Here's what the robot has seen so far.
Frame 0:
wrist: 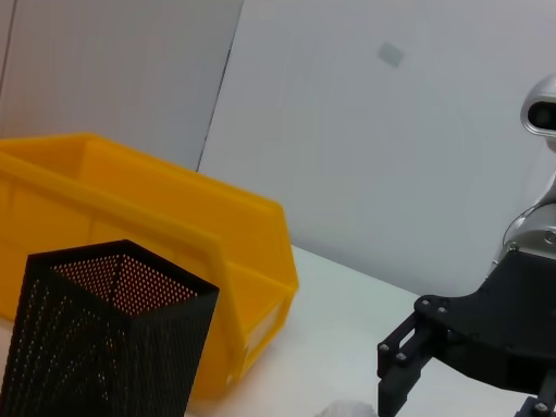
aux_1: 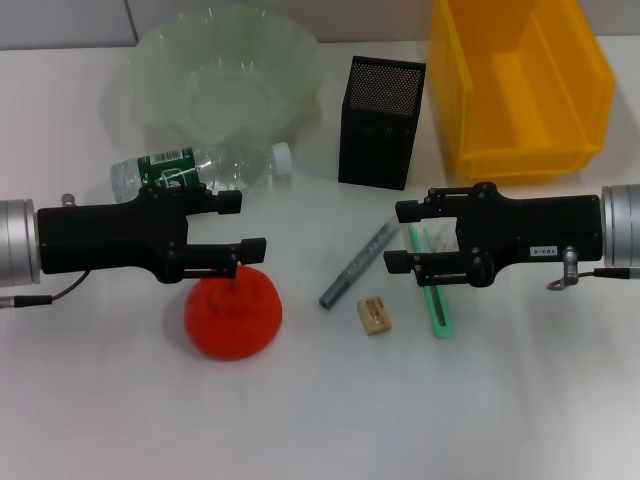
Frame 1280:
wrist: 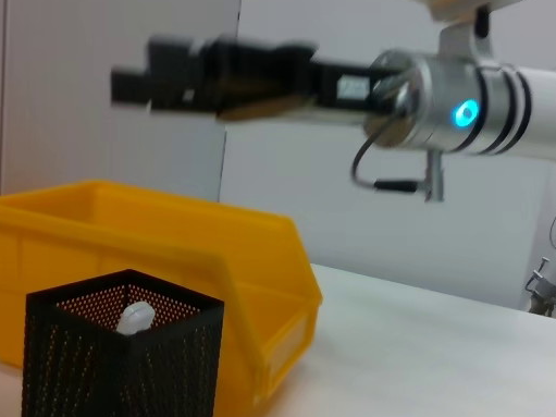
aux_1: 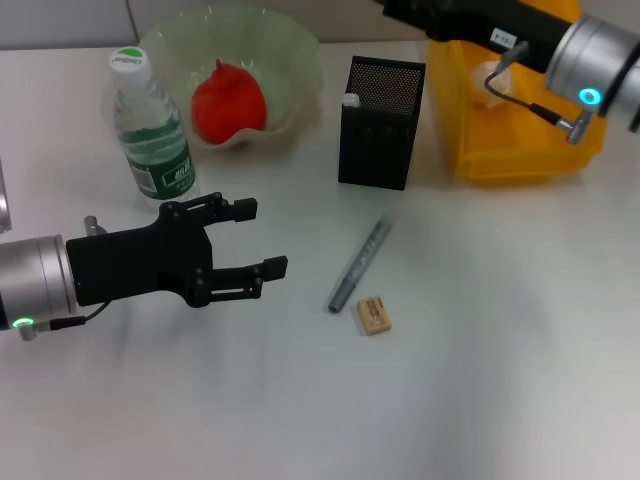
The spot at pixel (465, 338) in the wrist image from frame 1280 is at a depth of sixty-five centimetres.
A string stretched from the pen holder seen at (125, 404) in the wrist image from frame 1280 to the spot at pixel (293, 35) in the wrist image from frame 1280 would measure sixty-two centimetres.
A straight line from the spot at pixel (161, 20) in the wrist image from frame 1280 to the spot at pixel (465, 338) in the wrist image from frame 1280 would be forty-four centimetres long.
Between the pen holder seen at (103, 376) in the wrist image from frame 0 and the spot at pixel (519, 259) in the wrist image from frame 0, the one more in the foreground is the pen holder seen at (103, 376) in the wrist image from frame 0.
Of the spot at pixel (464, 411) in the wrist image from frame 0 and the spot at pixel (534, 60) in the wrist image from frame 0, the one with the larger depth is the spot at pixel (534, 60) in the wrist image from frame 0.
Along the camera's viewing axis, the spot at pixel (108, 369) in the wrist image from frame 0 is thirty centimetres out.
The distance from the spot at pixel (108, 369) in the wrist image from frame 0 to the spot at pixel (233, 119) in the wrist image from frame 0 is sixty centimetres.
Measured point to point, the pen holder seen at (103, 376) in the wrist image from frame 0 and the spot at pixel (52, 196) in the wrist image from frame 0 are seventeen centimetres apart.
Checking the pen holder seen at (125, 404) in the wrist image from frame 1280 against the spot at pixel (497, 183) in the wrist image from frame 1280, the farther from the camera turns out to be the spot at pixel (497, 183) in the wrist image from frame 1280.
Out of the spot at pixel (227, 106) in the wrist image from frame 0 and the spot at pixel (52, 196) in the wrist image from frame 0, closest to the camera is the spot at pixel (52, 196) in the wrist image from frame 0.
